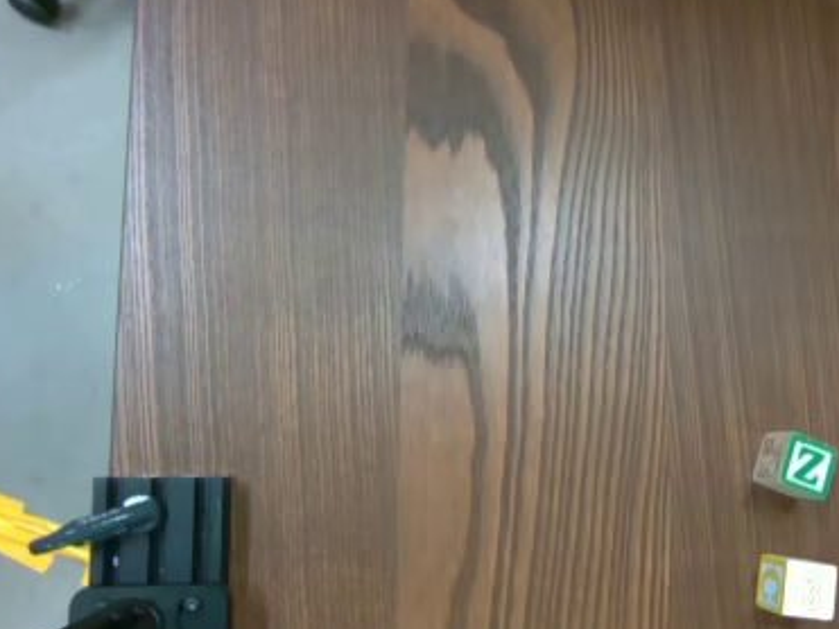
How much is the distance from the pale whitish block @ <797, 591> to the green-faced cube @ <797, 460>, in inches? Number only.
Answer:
2.8
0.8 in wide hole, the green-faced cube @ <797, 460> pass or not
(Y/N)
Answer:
N
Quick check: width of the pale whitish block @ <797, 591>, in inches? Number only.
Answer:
1.6
